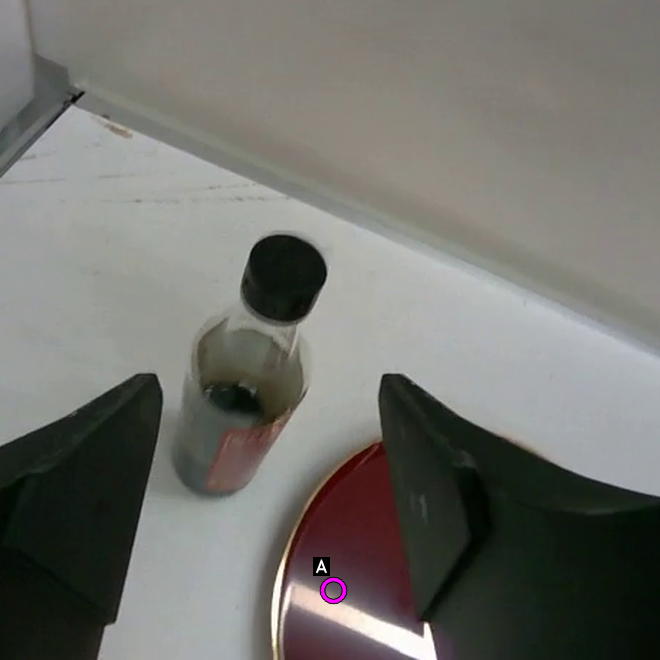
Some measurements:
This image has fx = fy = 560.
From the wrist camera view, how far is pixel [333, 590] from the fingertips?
Approximately 29.8 cm.
